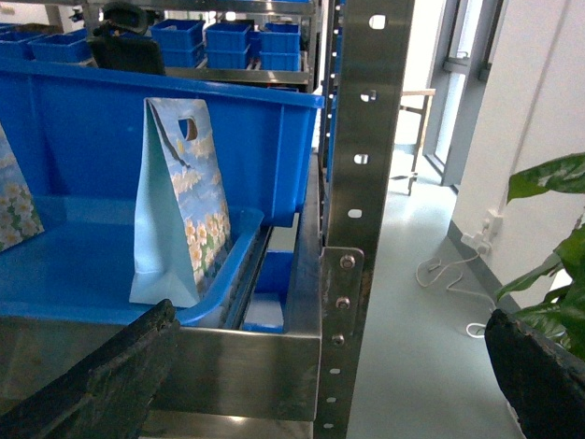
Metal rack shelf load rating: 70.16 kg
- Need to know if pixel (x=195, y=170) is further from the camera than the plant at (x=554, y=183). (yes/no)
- no
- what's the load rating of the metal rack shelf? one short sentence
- The metal rack shelf is rated for 70.16 kg.
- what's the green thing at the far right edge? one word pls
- Plant
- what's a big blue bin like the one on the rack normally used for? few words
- Storing and carrying items
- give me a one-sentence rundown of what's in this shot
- A metal rack holds a big blue bin with flower-printed paper bags in it, with smaller blue bins above, a green plant at the right and dark gripper fingers at the bottom.
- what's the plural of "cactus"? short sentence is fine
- The plural of "cactus" is "cacti" or "cactuses".
